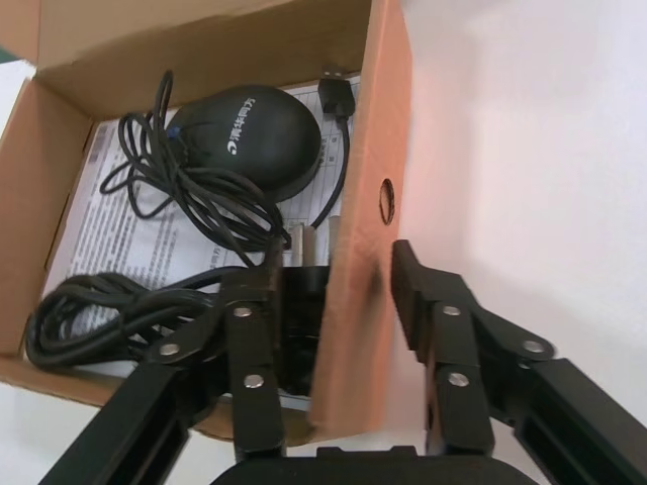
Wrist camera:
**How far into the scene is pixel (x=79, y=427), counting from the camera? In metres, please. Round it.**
From the lens, pixel (x=79, y=427) is about 0.23m away.

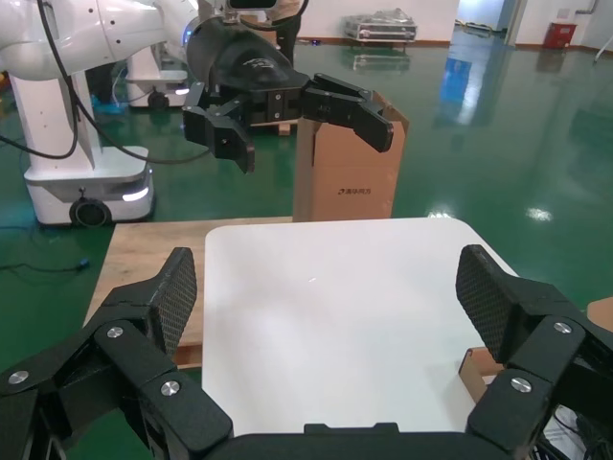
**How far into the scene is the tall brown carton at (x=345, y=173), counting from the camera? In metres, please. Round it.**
From the lens, the tall brown carton at (x=345, y=173) is about 1.30m away.

